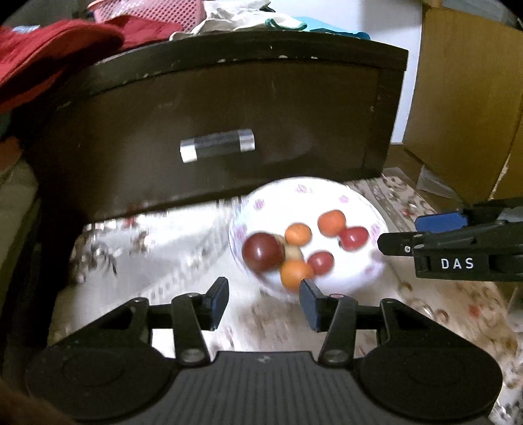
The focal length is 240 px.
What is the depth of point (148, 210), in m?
0.33
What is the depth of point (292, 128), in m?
0.29
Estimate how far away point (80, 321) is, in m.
0.21
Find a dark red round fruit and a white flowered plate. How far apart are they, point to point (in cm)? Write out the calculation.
Dark red round fruit: pixel (262, 251), depth ≈ 22.2 cm
White flowered plate: pixel (280, 204), depth ≈ 31.5 cm
Offset across the image ≈ 5.7 cm
Depth offset = 31.5 - 22.2 = 9.3 cm
Total distance = √(offset across the image² + depth offset²) = √(5.7² + 9.3²) = 10.9 cm
